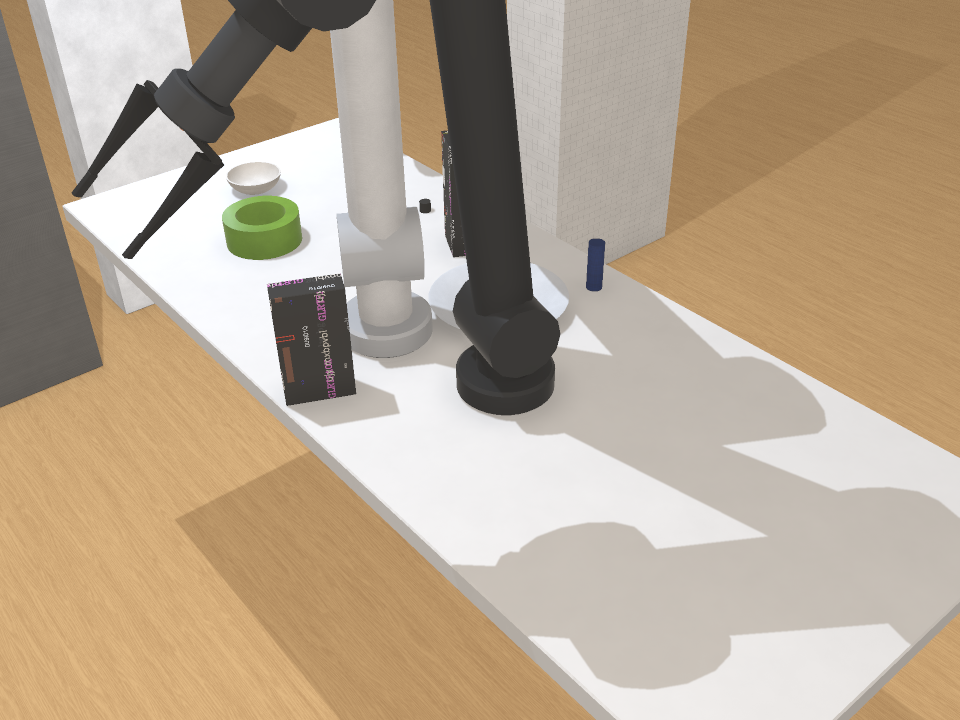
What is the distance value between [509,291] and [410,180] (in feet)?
2.14

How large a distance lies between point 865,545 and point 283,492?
1456 millimetres

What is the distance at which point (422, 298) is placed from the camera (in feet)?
4.53

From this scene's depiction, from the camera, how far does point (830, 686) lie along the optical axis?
91.9 cm

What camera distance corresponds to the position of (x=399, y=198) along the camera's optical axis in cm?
123.8

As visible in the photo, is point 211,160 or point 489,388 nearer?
point 211,160

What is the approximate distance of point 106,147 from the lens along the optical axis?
927 millimetres

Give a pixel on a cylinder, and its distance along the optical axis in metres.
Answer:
[595,264], 1.426 metres

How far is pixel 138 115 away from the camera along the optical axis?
36.23 inches

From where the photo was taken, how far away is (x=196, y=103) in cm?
86.8

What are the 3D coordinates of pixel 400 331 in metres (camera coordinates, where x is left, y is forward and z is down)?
(0.103, 1.317, -0.037)

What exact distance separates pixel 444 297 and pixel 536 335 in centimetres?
27.0

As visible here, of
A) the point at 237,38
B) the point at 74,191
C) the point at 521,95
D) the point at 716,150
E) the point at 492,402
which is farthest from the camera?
the point at 716,150

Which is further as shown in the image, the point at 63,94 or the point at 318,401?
the point at 63,94

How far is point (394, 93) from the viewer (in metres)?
1.17

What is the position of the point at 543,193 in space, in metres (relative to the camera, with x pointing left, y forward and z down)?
(-0.172, 2.762, -0.451)

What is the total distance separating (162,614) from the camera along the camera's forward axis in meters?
1.98

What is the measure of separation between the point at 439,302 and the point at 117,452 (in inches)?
49.93

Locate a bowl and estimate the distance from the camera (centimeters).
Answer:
(253, 177), 174.1 centimeters
